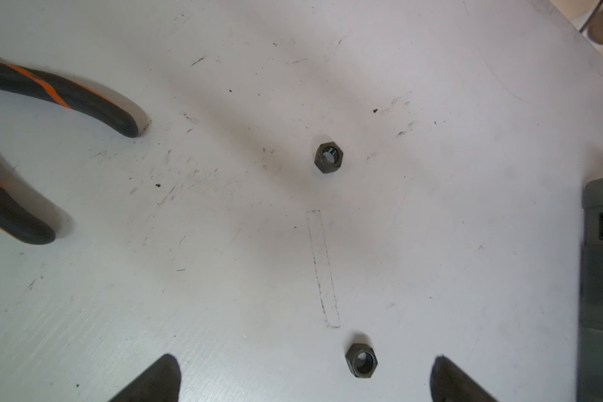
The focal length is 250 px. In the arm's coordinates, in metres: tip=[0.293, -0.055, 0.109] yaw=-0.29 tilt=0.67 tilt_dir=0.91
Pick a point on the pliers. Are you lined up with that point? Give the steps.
Pliers: at (34, 230)
Spot straight below the gripper: (266, 321)
Gap right in the picture ≈ -0.139 m
Gap up in the picture ≈ 0.059 m
Picture right, in the arm's axes = (cos(yaw), sin(yaw)) = (cos(-0.29), sin(-0.29)) = (0.958, -0.286)
Picture up, in the arm's axes = (-sin(yaw), cos(yaw)) = (0.286, 0.958)
Move = gap right × picture right + gap up × picture up = -0.139 × (0.958, -0.286) + 0.059 × (0.286, 0.958) = (-0.116, 0.096) m
New position = tip + move = (0.293, -0.055) + (-0.116, 0.096) = (0.177, 0.041) m
Distance to move = √((-0.116)² + 0.096²) = 0.151 m
Lined up (within 0.02 m)? 0.151 ≥ 0.02, so no
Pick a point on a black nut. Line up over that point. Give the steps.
Black nut: at (361, 358)
Spot straight below the gripper: (266, 321)
Gap right in the picture ≈ 0.074 m
Gap up in the picture ≈ -0.029 m
Picture right, in the arm's axes = (cos(yaw), sin(yaw)) = (cos(-0.29), sin(-0.29)) = (0.958, -0.286)
Picture up, in the arm's axes = (-sin(yaw), cos(yaw)) = (0.286, 0.958)
Move = gap right × picture right + gap up × picture up = 0.074 × (0.958, -0.286) + (-0.029) × (0.286, 0.958) = (0.063, -0.049) m
New position = tip + move = (0.293, -0.055) + (0.063, -0.049) = (0.356, -0.104) m
Distance to move = √(0.063² + (-0.049)²) = 0.080 m
Lined up already (within 0.02 m)? 0.080 ≥ 0.02, so no
